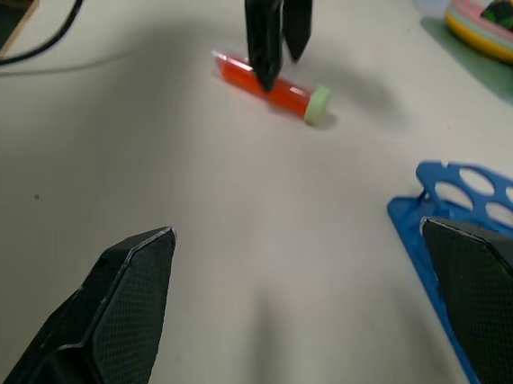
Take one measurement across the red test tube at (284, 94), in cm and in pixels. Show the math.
True span ≈ 10.2 cm
Edge pixels: (220, 72), (325, 108)
Apparent span = √((325 - 220)² + (108 - 72)²) = 111 px
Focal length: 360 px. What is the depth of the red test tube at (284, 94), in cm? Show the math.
Distance from the camera = focal length · true span / apparent span = 360 · 10.2 / 111 = 33.1 cm
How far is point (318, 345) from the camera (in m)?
0.18
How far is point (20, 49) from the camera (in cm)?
28.5
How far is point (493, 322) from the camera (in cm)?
7.0
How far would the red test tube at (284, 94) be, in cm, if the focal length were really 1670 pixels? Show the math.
Distance from the camera = focal length · true span / apparent span = 1670 · 10.2 / 111 = 153.5 cm
